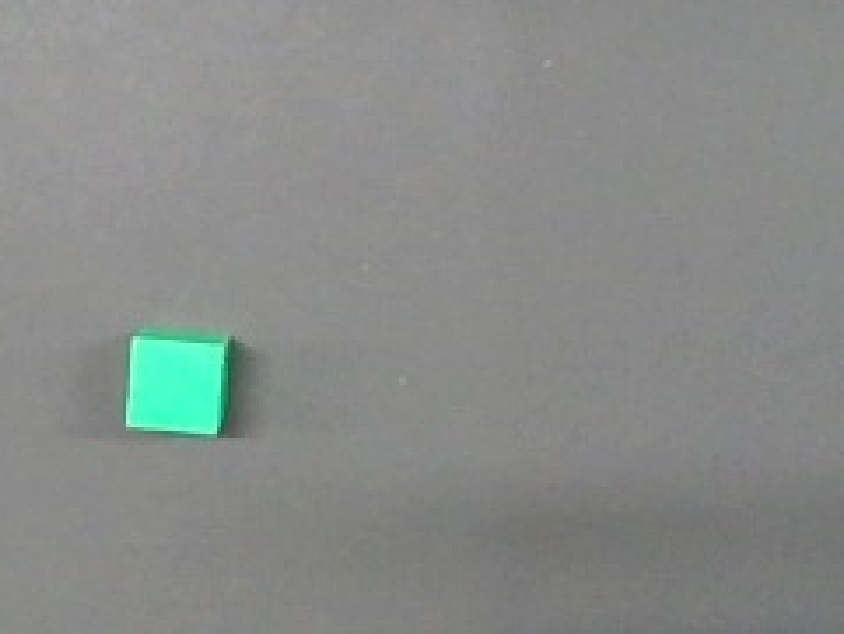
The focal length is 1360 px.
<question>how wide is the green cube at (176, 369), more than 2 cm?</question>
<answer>yes</answer>
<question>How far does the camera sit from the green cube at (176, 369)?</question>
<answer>Approximately 20.4 in.</answer>
